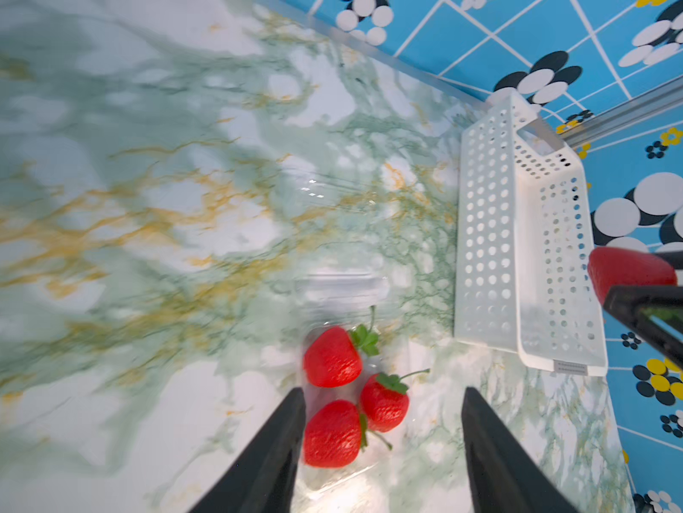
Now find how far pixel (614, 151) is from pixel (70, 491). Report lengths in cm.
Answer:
approximately 86.4 centimeters
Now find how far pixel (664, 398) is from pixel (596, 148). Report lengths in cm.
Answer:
approximately 49.2 centimeters
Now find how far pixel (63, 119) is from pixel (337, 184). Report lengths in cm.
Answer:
approximately 18.0 centimeters
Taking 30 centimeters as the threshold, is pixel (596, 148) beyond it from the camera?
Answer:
yes
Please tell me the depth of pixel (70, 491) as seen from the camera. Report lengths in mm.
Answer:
approximately 169 millimeters
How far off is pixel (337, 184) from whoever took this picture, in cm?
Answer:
approximately 27.1 centimeters
